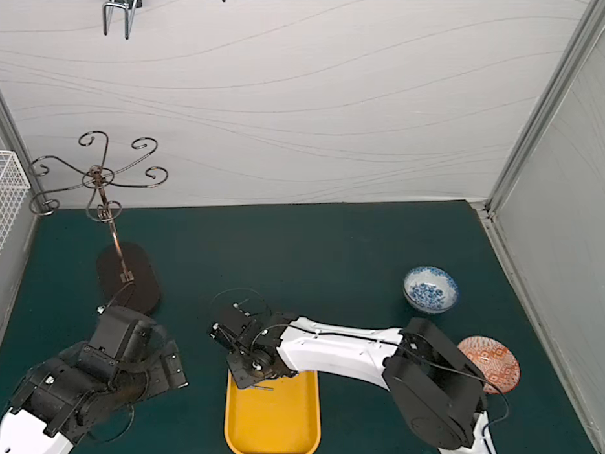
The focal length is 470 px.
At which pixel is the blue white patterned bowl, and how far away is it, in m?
(431, 290), 1.059 m
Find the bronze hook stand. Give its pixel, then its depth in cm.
(129, 278), 107.2 cm
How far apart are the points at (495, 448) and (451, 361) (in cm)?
16.6
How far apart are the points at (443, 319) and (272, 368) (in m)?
0.503
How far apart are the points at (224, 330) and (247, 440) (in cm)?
24.2
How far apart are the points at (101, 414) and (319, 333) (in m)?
0.289
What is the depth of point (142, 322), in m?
0.572
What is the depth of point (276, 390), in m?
0.916
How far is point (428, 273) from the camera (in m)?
1.050
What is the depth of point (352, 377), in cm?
61.3
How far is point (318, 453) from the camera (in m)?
0.783
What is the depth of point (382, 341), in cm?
56.6
